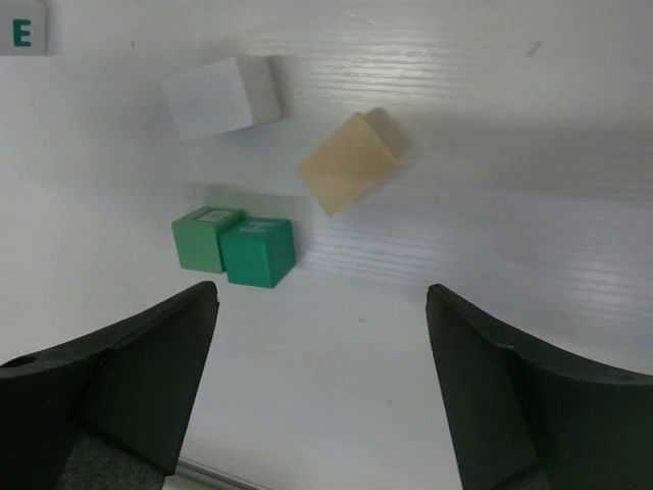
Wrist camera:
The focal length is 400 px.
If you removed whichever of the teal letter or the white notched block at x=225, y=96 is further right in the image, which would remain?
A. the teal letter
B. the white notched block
A. the teal letter

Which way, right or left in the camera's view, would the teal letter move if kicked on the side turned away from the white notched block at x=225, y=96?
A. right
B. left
A. right

